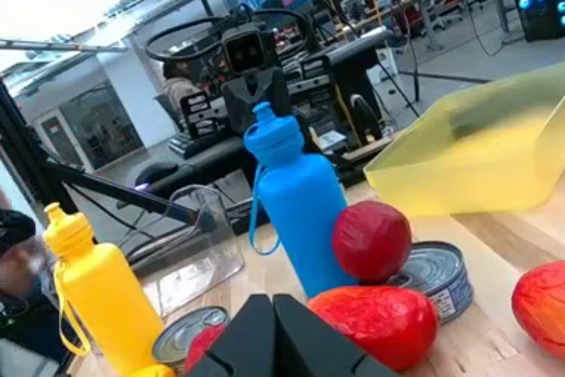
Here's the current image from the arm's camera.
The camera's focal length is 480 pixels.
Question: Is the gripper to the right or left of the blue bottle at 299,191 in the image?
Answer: Left.

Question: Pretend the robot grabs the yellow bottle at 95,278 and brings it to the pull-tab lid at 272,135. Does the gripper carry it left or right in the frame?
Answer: Right.

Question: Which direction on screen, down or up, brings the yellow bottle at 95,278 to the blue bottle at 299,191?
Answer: Up.

